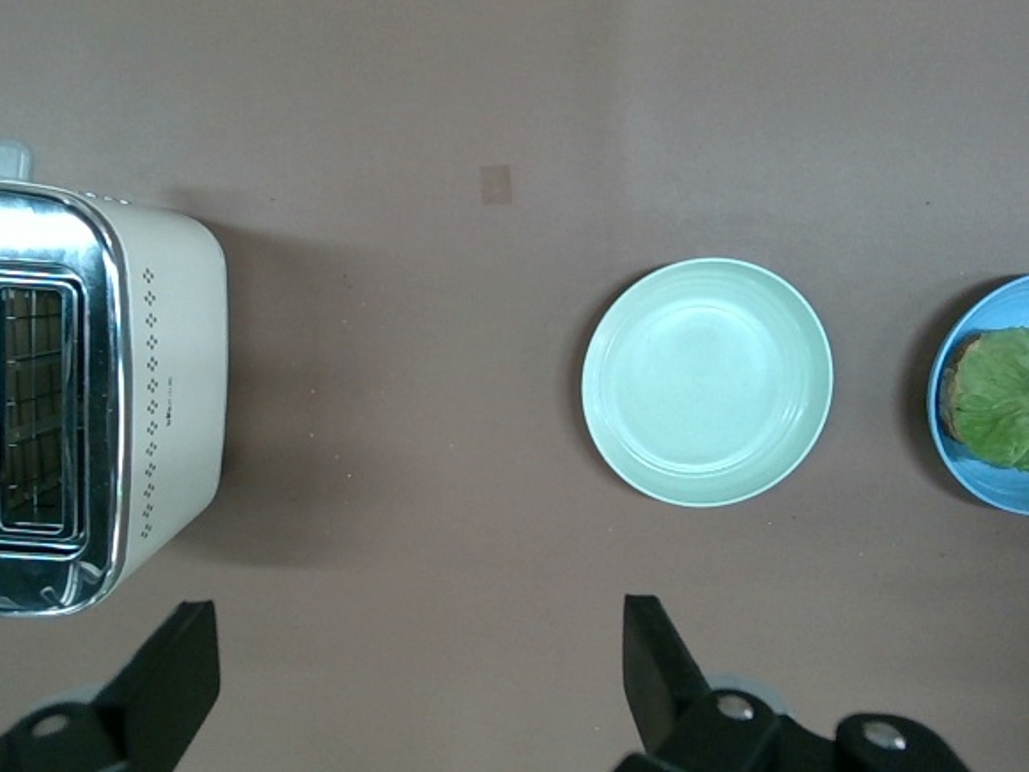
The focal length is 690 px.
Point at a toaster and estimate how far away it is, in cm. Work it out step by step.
Position in the image: (85, 298)
Edge pixels: (61, 190), (61, 613)
Apparent span = 613 - 190 = 423 px
True span ≈ 24.1 cm
Distance from the camera = focal length × true span / apparent span = 690 × 24.1 / 423 = 39.3 cm
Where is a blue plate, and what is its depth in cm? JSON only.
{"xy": [1003, 487], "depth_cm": 55.6}
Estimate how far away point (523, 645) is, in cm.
58.8
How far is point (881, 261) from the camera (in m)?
0.549
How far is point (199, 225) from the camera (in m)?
0.519
